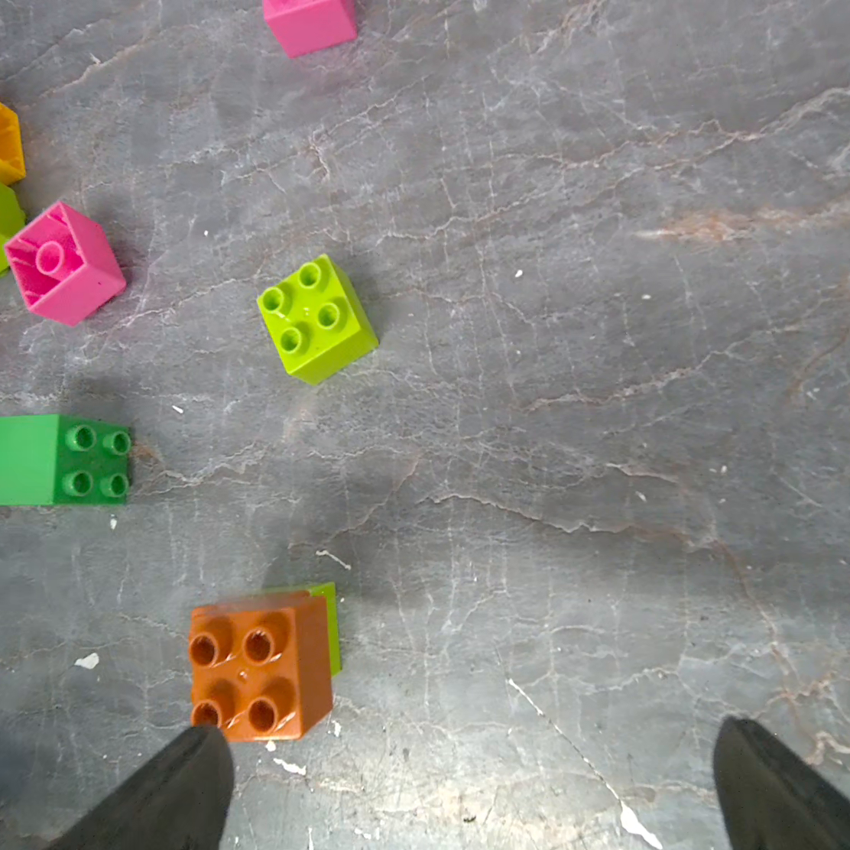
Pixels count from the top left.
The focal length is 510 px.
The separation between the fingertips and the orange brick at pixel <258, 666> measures 68 millimeters.
